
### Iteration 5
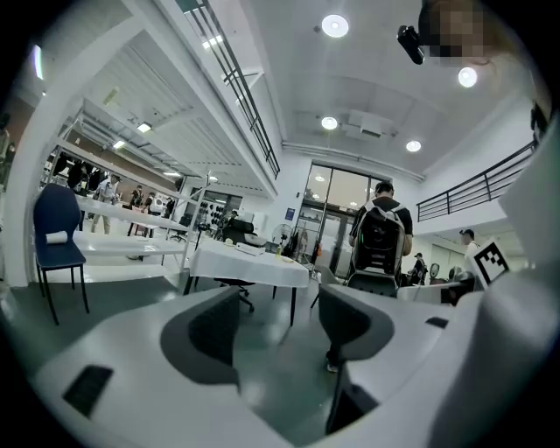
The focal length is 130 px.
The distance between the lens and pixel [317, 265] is 4.64 metres.
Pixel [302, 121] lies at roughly 4.45 metres from the camera.

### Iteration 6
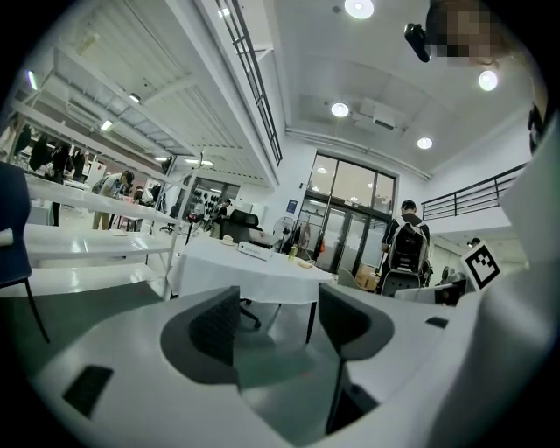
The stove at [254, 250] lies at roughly 1.02 metres from the camera.
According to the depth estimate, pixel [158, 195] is 1.44 metres from the camera.
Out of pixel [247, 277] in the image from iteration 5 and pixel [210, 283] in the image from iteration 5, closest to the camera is pixel [247, 277] in the image from iteration 5.
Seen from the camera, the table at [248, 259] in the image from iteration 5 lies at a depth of 1.14 metres.

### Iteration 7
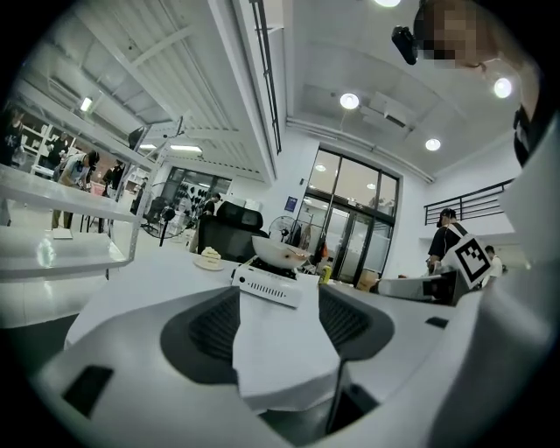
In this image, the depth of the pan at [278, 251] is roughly 0.48 metres.
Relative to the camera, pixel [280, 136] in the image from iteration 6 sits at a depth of 4.25 metres.
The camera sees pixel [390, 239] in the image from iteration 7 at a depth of 3.92 metres.
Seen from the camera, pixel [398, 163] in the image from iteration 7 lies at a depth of 3.66 metres.
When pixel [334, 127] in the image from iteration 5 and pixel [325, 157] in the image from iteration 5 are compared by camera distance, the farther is pixel [325, 157] in the image from iteration 5.
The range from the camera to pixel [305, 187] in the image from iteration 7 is 4.03 metres.
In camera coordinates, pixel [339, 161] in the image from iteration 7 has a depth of 4.30 metres.
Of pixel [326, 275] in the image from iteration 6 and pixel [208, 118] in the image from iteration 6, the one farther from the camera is pixel [208, 118] in the image from iteration 6.
